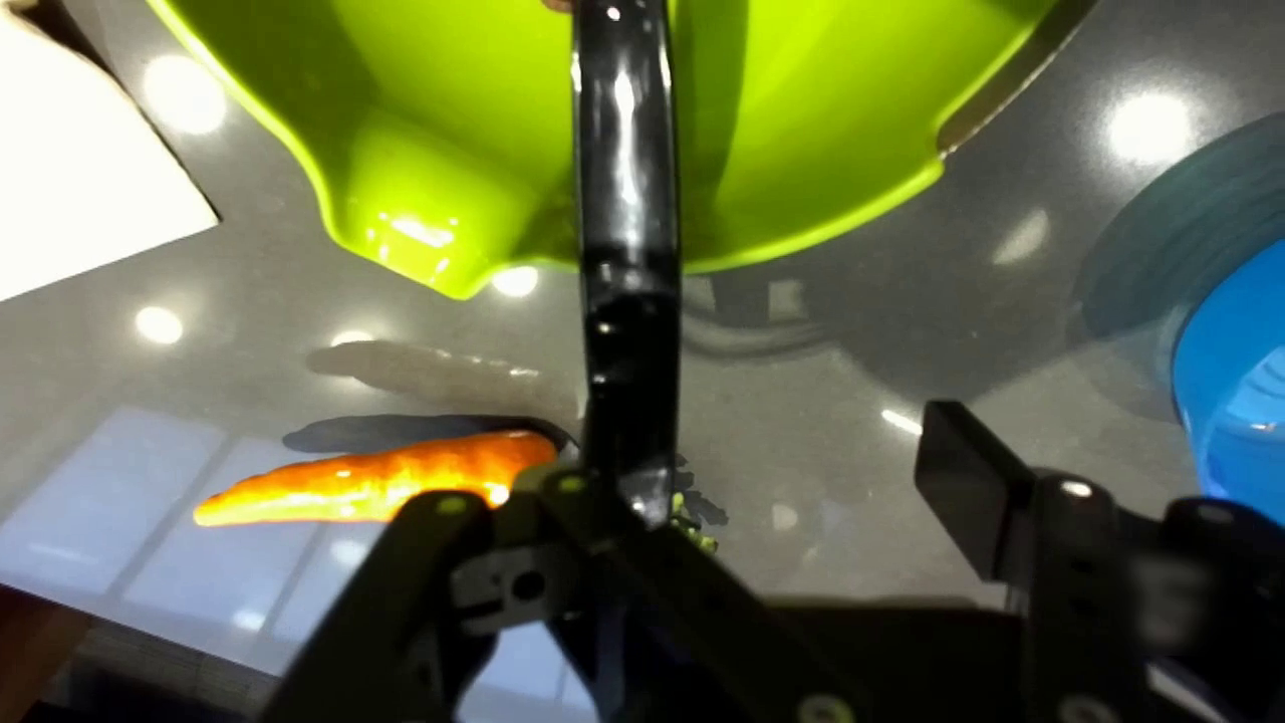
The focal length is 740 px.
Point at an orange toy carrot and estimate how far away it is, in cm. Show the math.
Location: (354, 488)
Opposite edges: (198, 507), (548, 462)
Span in pixels = √((548 - 198)² + (507 - 462)²) = 353 px
True span ≈ 13.5 cm
Distance from the camera = focal length × true span / span in pixels = 740 × 13.5 / 353 = 28.3 cm
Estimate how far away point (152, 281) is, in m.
0.29
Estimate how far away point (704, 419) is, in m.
0.30
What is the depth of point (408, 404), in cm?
31.6
